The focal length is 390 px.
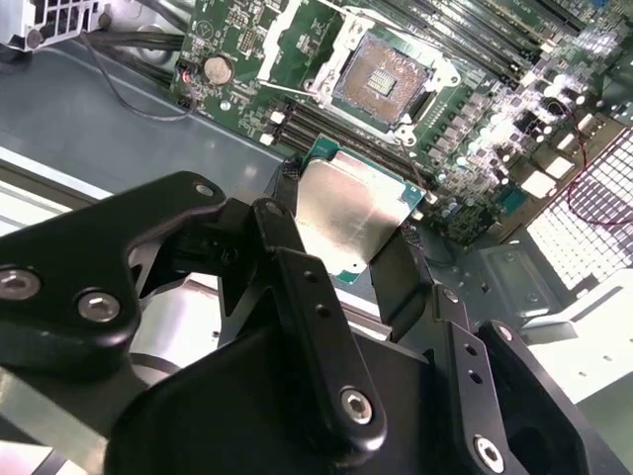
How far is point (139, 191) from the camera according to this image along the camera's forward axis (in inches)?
3.70

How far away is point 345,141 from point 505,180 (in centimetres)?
14.0

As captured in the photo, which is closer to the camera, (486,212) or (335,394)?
(335,394)

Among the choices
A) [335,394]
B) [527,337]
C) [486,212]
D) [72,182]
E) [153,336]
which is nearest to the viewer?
[335,394]

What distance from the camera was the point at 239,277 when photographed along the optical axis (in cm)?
10.9

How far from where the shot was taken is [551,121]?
307 mm

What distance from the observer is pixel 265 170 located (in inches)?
12.11

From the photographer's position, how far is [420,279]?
12.9cm

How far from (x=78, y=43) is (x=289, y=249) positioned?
294mm

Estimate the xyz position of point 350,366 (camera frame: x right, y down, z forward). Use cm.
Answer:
(0.6, 2.4, 7.1)

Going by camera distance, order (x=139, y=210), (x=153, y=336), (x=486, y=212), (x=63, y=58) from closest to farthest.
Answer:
(x=139, y=210) → (x=63, y=58) → (x=486, y=212) → (x=153, y=336)

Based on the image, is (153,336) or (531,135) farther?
(153,336)

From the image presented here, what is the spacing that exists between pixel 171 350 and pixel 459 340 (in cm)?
36.9

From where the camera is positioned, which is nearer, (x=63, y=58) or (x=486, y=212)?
(x=63, y=58)

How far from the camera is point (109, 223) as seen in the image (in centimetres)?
8.1

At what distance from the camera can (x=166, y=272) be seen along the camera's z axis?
0.106 meters

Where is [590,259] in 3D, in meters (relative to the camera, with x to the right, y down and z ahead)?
(0.186, 0.017, 0.261)

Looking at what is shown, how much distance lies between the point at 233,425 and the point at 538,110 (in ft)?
1.094

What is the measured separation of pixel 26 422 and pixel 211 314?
40.7cm

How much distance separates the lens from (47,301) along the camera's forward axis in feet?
0.199

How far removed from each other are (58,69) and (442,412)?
0.317 m

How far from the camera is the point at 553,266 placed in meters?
0.286

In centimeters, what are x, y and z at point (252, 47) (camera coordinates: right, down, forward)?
(-4.6, -13.7, 28.7)
